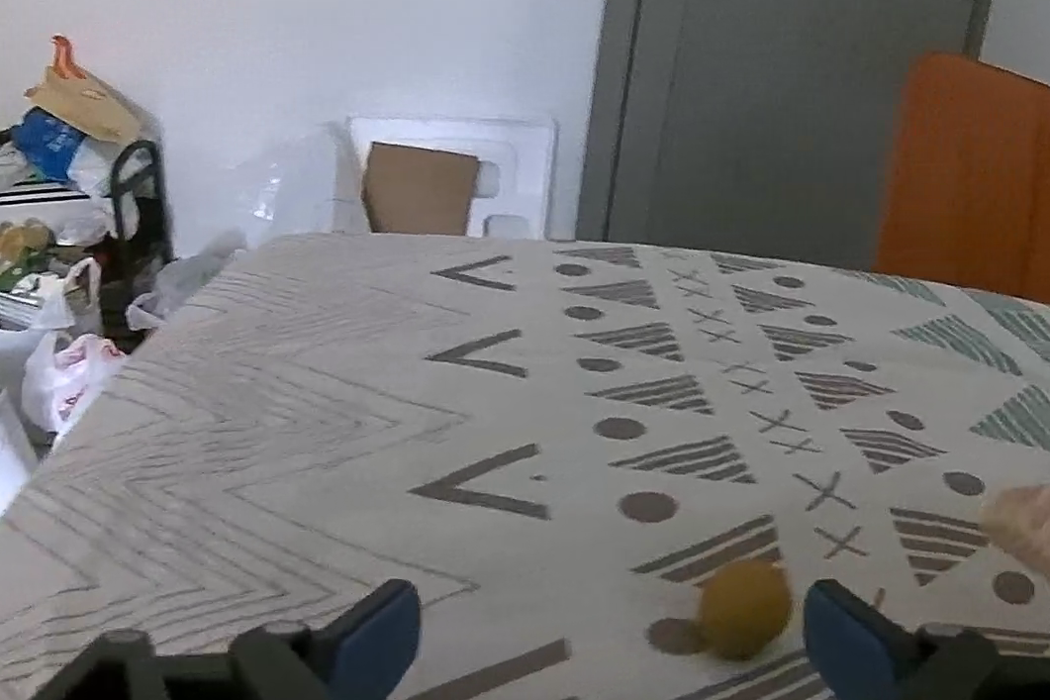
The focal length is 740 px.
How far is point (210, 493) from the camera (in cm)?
21.2
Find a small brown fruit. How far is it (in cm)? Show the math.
Pixel: (745, 610)
Edge pixels: (741, 557), (741, 661)
Span in pixels = 661 - 557 = 104 px
True span ≈ 2.9 cm
Distance = focal length × true span / span in pixels = 740 × 2.9 / 104 = 20.6 cm
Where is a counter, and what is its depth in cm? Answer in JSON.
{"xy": [328, 450], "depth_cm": 24.0}
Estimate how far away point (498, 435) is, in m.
0.258
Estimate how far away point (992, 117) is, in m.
0.649
